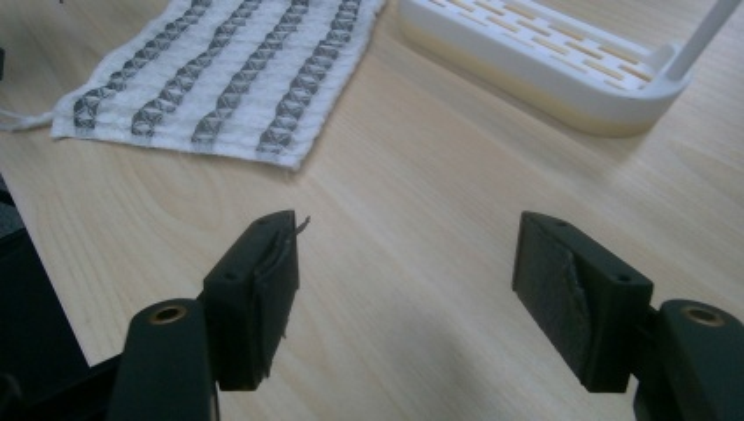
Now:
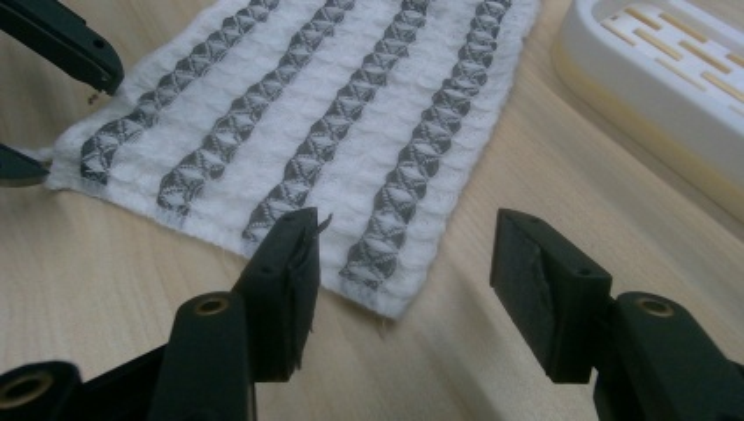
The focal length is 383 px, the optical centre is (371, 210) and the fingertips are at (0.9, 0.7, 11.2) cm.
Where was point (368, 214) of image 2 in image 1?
[273, 118]
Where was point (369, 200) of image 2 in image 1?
[273, 110]
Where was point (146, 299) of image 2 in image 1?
[130, 187]
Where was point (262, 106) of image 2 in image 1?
[198, 71]
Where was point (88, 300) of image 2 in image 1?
[91, 195]
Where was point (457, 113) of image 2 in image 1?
[330, 58]
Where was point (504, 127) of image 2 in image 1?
[363, 64]
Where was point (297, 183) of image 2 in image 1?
[225, 108]
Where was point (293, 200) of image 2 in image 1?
[223, 117]
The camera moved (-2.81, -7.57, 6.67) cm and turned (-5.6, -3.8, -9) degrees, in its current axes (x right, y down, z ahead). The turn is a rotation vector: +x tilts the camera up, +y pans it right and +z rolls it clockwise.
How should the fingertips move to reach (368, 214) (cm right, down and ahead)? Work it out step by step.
In image 1: (273, 118)
Lens distortion: small
Corrected for the turn = (273, 118) rotated by (5.6, 3.8, 9) degrees = (316, 66)
Parallax in y = 66 − 214 = -148 px
Pixels from centre = 66 − 210 = -144 px
Depth = (focal length × move down − pixels from centre × move ahead) ÷ parallax = (383 × (-7.57) − (-144) × 6.67) ÷ (-148) = (-2899.31 − (-960.48)) ÷ (-148) = -1938.83 ÷ (-148) = 13.1 cm
Right of the camera = (x − centre x) × depth ÷ focal length = (368 − 371) × 13.1 ÷ 383 = -0.1 cm
Down from the camera = (y − centre y) × depth ÷ focal length = (214 − 210) × 13.1 ÷ 383 = 0.1 cm
Offset = (right, down, depth) − fingertips = (-0.1, 0.1, 13.1) − (0.9, 0.7, 11.2) = (-1.0, -0.6, 1.9) cm
Between the fingers? no
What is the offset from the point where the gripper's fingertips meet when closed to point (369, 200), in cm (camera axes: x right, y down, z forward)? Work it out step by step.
In image 1: (273, 110)
Lens distortion: small
Corrected for the turn = (273, 110) rotated by (5.6, 3.8, 9) degrees = (317, 58)
Parallax in y = 58 − 200 = -142 px
Pixels from centre = 58 − 210 = -152 px
Depth = (focal length × move down − pixels from centre × move ahead) ÷ parallax = (383 × (-7.57) − (-152) × 6.67) ÷ (-142) = (-2899.31 − (-1013.84)) ÷ (-142) = -1885.47 ÷ (-142) = 13.3 cm
Right of the camera = (x − centre x) × depth ÷ focal length = (369 − 371) × 13.3 ÷ 383 = -0.1 cm
Down from the camera = (y − centre y) × depth ÷ focal length = (200 − 210) × 13.3 ÷ 383 = -0.3 cm
Offset = (right, down, depth) − fingertips = (-0.1, -0.3, 13.3) − (0.9, 0.7, 11.2) = (-1.0, -1.0, 2.1) cm
Between the fingers? no
